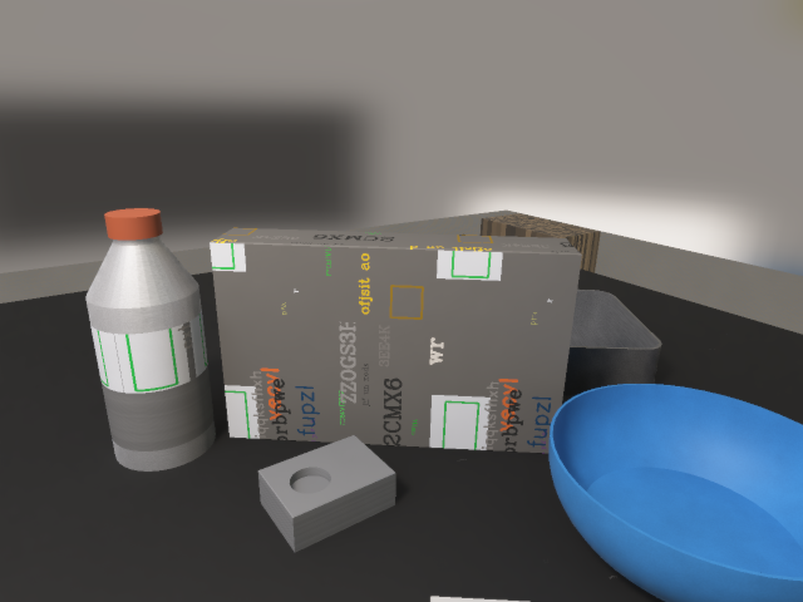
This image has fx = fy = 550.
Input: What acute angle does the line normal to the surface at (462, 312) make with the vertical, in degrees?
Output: Roughly 90°
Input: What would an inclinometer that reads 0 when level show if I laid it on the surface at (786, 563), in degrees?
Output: Roughly 0°
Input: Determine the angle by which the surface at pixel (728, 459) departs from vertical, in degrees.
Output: Roughly 36°
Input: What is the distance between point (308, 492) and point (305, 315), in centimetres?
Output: Roughly 10.7 cm
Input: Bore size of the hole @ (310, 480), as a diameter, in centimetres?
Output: Roughly 2.3 cm
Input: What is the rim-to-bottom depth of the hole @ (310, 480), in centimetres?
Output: Roughly 0.6 cm
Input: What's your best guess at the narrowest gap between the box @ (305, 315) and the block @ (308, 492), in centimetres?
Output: Roughly 2.2 cm
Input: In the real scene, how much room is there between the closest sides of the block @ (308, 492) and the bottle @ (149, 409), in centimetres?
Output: Roughly 6.7 cm
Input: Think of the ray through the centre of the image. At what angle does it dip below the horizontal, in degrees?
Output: Roughly 20°
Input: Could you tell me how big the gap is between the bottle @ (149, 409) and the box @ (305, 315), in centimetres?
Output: Roughly 1.0 cm
